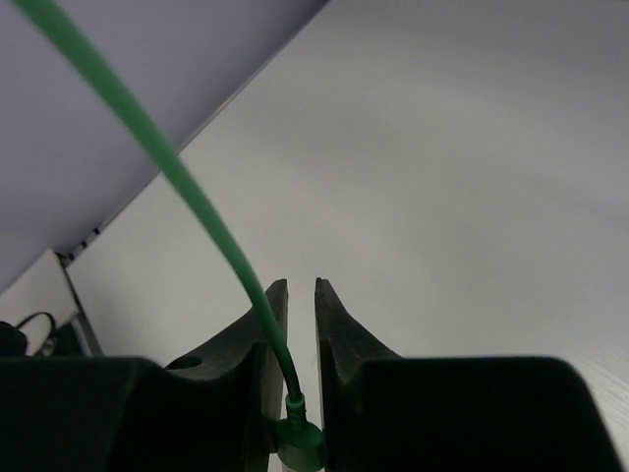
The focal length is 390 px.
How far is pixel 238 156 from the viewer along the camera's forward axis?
563 millimetres

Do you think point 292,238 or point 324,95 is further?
point 324,95

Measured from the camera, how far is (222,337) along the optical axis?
0.300ft

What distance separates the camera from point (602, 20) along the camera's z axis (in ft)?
1.37

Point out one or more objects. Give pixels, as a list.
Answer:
- cable (299, 441)

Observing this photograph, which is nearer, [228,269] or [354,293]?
[354,293]

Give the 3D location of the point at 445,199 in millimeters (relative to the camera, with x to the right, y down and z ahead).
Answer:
(129, -40, 387)

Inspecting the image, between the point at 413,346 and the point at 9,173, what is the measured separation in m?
0.61

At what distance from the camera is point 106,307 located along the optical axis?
520mm

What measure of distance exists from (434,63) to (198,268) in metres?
0.40

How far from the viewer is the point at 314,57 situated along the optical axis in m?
0.61

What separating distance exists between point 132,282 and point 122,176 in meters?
0.23

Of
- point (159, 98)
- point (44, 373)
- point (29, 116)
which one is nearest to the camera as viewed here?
point (44, 373)

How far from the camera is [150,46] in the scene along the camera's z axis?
1.941 feet

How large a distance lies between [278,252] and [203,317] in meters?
0.11

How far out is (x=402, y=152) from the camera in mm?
440

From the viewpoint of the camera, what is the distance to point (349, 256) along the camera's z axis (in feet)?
1.32

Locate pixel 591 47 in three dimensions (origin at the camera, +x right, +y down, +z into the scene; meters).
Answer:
(0.291, -0.202, 0.407)
